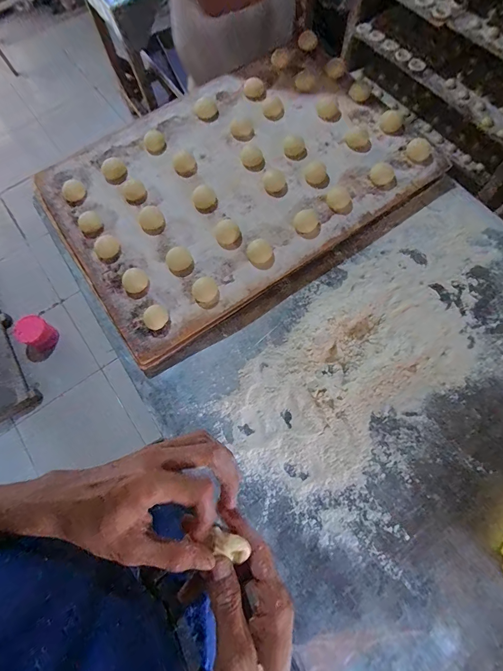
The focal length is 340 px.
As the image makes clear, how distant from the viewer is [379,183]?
565 mm

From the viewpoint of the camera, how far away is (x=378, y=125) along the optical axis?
0.599m

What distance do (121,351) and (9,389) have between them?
1.133m

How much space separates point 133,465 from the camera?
0.253 meters

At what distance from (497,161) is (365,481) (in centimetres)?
155.6

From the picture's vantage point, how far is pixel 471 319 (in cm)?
50.9

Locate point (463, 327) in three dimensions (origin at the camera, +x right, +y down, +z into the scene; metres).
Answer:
(0.314, -0.012, 0.503)

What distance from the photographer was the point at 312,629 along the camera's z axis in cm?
38.2

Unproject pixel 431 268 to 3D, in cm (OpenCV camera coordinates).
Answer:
(28.3, -10.6, 53.7)

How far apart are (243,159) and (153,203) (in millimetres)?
172

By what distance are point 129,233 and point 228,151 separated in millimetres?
229

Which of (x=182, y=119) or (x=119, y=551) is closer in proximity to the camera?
(x=119, y=551)

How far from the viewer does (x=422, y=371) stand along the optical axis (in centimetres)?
47.8

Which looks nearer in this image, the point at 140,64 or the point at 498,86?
the point at 498,86

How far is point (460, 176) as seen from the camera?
1480mm

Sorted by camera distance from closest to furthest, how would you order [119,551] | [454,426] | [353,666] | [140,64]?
[119,551]
[353,666]
[454,426]
[140,64]

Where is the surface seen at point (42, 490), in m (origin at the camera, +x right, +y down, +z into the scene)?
(-0.163, 0.121, 0.267)

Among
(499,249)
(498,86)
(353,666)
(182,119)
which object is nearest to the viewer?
(353,666)

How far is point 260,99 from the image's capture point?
0.636 meters

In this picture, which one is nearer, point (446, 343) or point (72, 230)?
point (446, 343)

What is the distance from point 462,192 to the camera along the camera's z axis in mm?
584

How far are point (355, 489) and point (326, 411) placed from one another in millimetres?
102

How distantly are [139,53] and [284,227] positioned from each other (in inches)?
59.69
